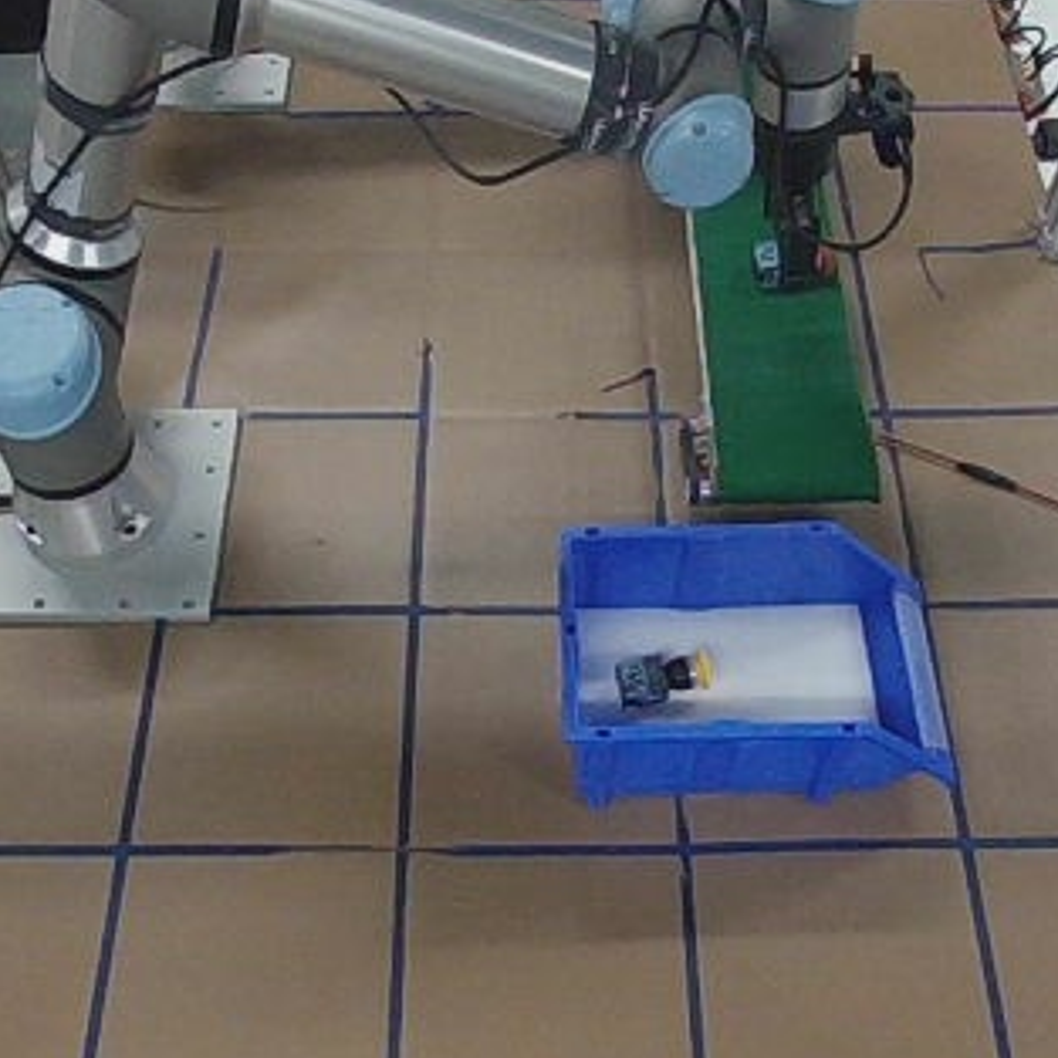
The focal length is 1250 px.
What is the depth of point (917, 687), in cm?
106.7
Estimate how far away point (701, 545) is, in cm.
106.7
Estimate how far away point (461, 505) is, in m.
1.24
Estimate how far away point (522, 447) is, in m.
1.27
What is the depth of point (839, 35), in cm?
93.2
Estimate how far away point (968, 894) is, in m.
1.03
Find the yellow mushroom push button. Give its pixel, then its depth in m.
(643, 681), 1.079 m
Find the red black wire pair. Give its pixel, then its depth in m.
(978, 474), 1.251 m
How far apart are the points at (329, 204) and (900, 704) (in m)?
0.89
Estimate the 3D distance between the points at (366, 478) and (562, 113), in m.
0.50
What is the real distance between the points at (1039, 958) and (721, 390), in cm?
59.5
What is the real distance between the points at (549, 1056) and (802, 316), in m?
0.77
